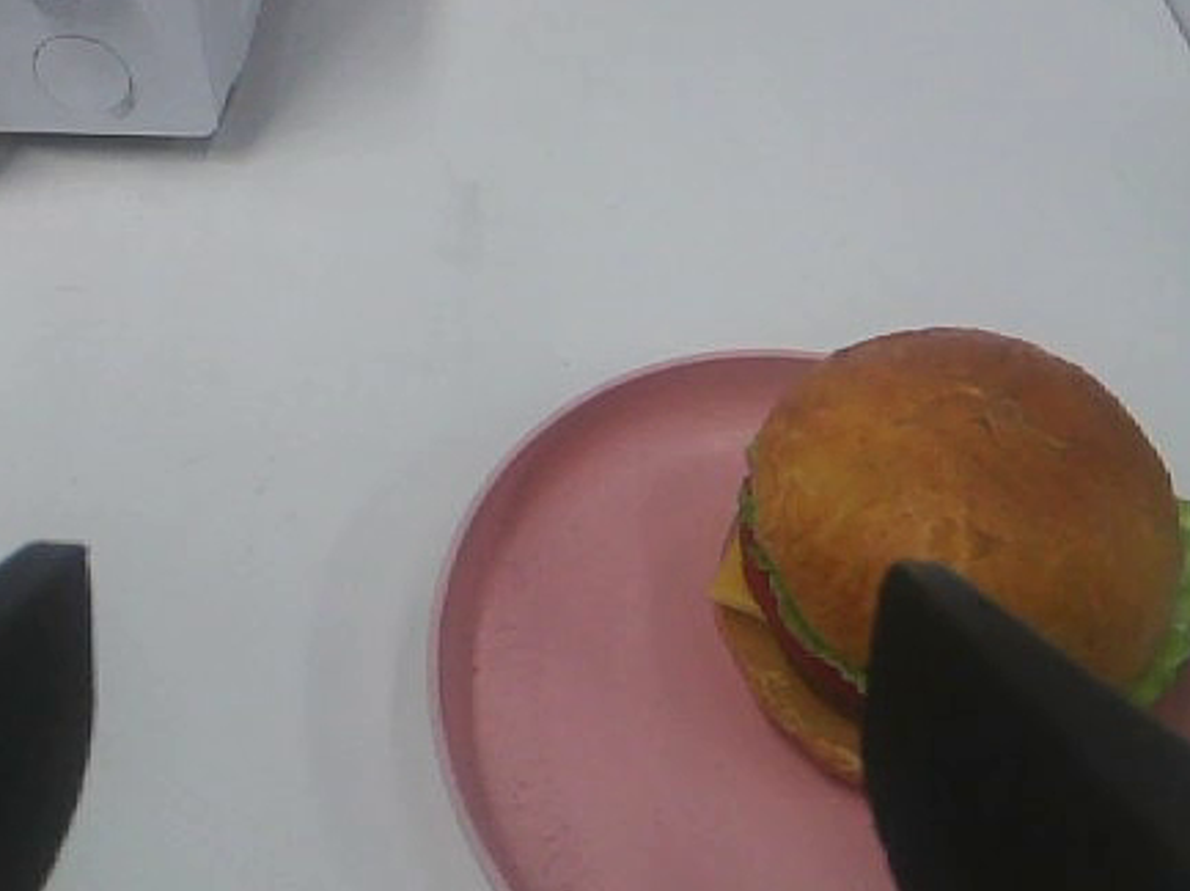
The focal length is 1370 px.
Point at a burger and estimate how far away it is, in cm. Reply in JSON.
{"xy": [963, 490], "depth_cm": 31.1}
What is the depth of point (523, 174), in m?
0.54
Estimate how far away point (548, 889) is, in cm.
34.2
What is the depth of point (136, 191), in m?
0.53
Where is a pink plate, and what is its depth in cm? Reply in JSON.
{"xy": [578, 702], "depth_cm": 37.8}
